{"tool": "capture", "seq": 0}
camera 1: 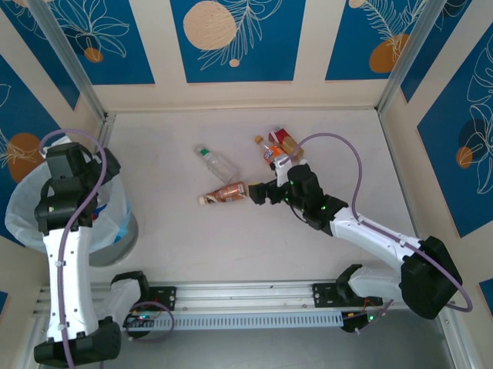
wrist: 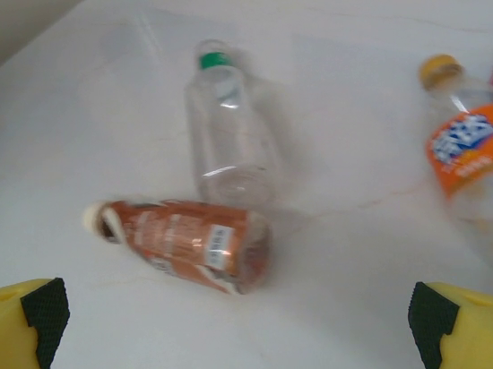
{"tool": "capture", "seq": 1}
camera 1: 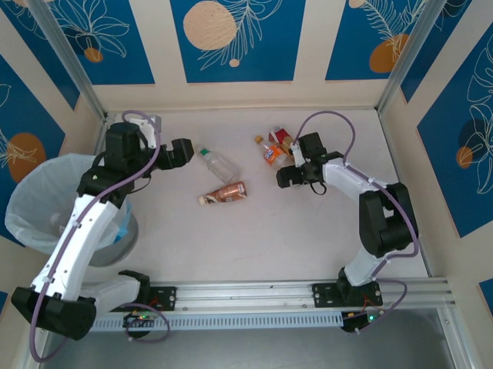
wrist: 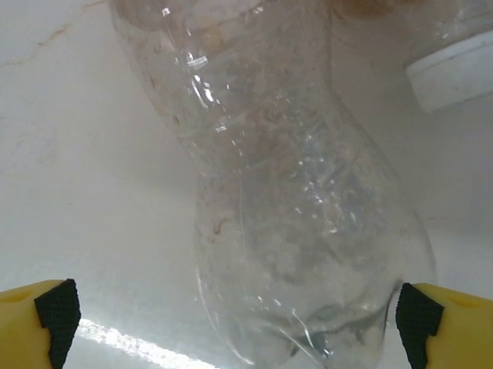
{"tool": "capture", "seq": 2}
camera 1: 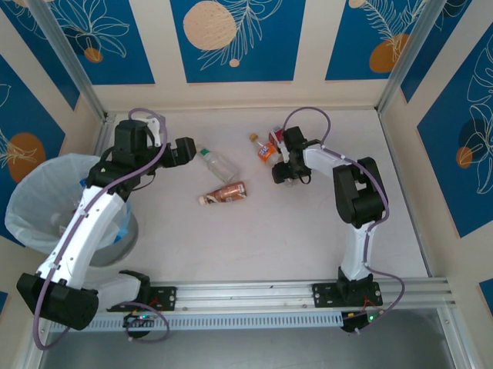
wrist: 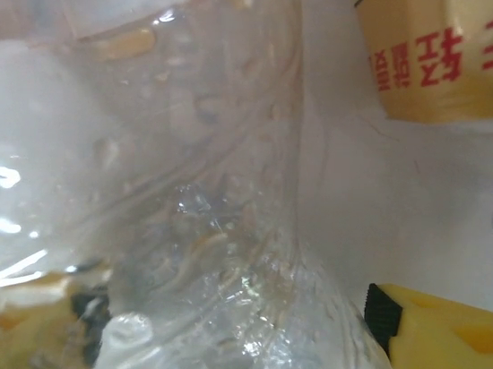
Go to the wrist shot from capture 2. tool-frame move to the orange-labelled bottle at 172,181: 1.6 cm left; 3.2 cm up; 0.7 cm forward
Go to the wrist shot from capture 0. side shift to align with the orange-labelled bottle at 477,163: 14.9 cm right
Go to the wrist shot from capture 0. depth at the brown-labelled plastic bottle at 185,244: 23.4 cm
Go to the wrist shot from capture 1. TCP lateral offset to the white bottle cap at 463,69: 6.5 cm right
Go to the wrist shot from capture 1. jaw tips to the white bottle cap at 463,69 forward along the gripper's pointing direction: 3.5 cm
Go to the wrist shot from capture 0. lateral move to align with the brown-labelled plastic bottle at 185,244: 3.4 cm left
